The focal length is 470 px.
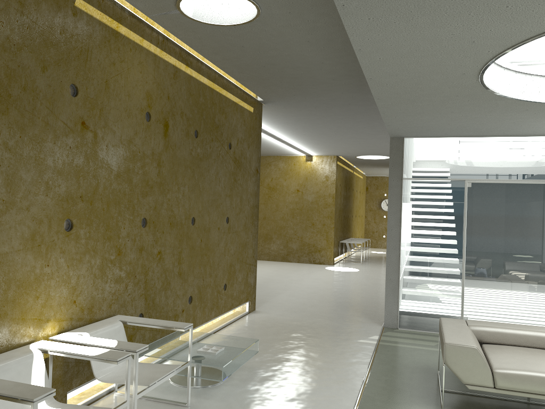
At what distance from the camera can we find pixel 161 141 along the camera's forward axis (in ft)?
15.4

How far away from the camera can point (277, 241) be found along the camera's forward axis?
48.1ft

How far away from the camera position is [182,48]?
500 cm

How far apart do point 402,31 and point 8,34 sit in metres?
2.42

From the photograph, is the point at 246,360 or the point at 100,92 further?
the point at 246,360

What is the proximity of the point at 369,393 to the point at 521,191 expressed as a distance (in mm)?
3601

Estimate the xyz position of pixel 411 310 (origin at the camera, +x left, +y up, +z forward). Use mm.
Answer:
(-1945, -1484, 6596)

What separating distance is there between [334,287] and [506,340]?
5689 millimetres

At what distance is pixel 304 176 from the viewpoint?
1445cm

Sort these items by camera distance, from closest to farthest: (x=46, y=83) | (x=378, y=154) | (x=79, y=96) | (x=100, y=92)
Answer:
(x=46, y=83), (x=79, y=96), (x=100, y=92), (x=378, y=154)

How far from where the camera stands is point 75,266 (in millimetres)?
3575

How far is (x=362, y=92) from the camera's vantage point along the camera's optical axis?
6.65 metres

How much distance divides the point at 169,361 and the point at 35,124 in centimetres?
241

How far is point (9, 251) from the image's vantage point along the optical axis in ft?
9.85

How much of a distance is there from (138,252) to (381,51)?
2.74m

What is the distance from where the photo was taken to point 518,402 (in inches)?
163

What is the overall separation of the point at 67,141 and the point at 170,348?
209 cm

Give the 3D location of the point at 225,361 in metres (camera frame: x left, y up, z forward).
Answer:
(0.40, -1.35, 4.06)

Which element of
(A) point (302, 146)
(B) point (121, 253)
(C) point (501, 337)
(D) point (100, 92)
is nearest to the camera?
(D) point (100, 92)

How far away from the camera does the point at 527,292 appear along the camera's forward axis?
613 centimetres

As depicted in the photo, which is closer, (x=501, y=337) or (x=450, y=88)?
(x=450, y=88)

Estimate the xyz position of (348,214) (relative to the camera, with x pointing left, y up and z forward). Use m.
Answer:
(-2.70, -0.37, 16.78)

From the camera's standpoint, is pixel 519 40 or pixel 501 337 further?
pixel 501 337
